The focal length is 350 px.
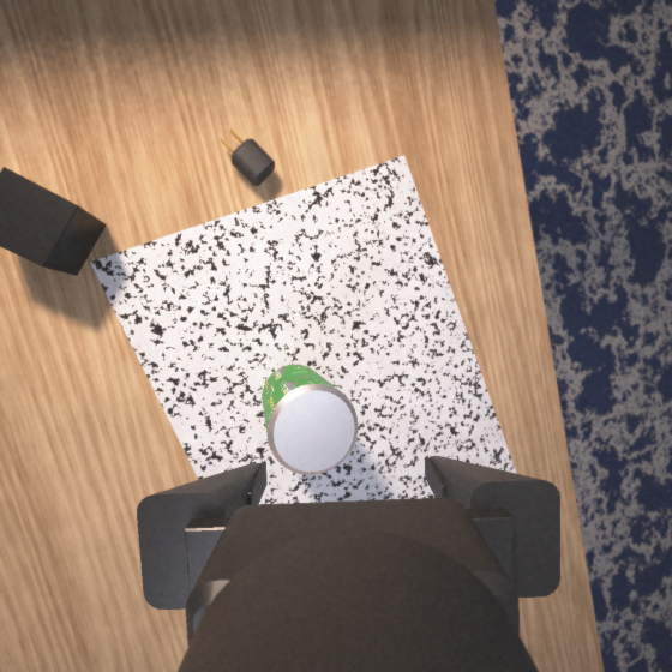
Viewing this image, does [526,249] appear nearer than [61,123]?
No

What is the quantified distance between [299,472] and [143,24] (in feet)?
1.357

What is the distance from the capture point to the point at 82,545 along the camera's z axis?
1.053ft

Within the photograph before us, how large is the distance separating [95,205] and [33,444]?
22.1 centimetres

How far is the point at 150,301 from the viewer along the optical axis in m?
0.325

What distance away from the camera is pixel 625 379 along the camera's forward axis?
4.608ft

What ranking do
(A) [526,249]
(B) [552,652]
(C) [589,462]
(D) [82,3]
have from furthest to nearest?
(C) [589,462], (B) [552,652], (A) [526,249], (D) [82,3]

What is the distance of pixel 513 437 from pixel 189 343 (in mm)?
395

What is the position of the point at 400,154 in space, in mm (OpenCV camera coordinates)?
(70, -199, 379)

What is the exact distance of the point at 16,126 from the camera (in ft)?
0.966

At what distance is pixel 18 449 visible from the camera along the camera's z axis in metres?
0.305

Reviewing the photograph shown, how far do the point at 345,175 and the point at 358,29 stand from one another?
153 mm

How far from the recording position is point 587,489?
1381 millimetres

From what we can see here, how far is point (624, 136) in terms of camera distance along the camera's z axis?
53.05 inches

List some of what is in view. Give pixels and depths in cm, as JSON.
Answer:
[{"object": "block", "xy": [45, 225], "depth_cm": 25.8}, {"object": "plug", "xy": [251, 160], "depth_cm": 32.1}, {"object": "can", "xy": [307, 420], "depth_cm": 24.2}]

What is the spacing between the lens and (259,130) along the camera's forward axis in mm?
342

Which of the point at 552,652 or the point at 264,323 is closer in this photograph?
the point at 264,323

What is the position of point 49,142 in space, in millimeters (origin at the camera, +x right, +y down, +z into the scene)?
(-249, -169, 301)
